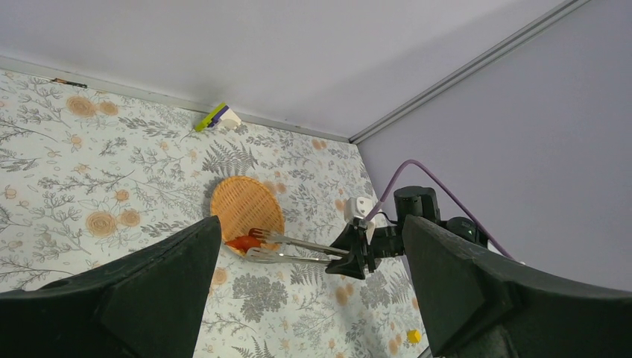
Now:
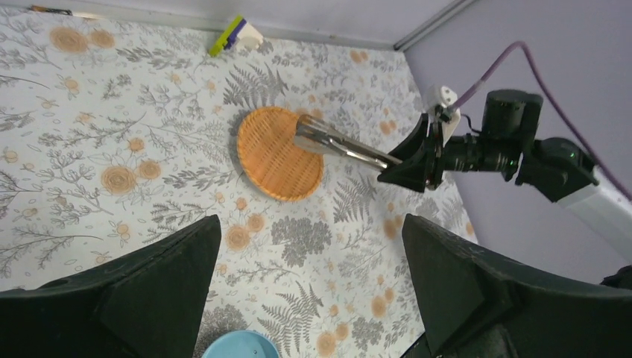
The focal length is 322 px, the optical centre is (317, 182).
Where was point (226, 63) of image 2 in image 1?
[208, 137]
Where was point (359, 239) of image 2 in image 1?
[313, 302]
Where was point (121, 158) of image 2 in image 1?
[107, 205]
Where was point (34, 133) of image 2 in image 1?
[36, 176]
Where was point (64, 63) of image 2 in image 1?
[73, 123]
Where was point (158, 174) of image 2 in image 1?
[137, 223]
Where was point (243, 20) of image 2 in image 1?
[226, 106]
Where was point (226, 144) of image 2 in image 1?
[200, 203]
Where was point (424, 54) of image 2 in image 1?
[373, 148]
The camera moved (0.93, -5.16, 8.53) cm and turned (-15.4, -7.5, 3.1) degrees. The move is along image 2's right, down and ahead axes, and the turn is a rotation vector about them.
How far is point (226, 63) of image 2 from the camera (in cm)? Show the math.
Match in image 1: (208, 137)
Lens distortion: small
With the camera's turn undone = (208, 137) rotated by (15.4, 7.5, -3.1) degrees = (242, 52)
Parallax in x = 242 - 226 = 16 px
Pixels from centre = 242 - 317 = -75 px
Depth = (focal length * move right - pixels from centre * move ahead) / parallax = (322 * 0.93 - (-75) * 8.53) / 16 = (299.46 - (-639.75)) / 16 = 939.21 / 16 = 58.7 cm
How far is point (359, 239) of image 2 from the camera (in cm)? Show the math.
Match in image 1: (313, 302)
Lens distortion: small
With the camera's turn undone = (313, 302) rotated by (15.4, 7.5, -3.1) degrees = (358, 210)
Parallax in y = 210 - 239 = -29 px
Pixels from centre = 210 - 182 = 28 px
Depth = (focal length * move down - pixels from centre * move ahead) / parallax = (322 * (-5.16) - 28 * 8.53) / (-29) = (-1661.52 - 238.84) / (-29) = -1900.36 / (-29) = 65.5 cm
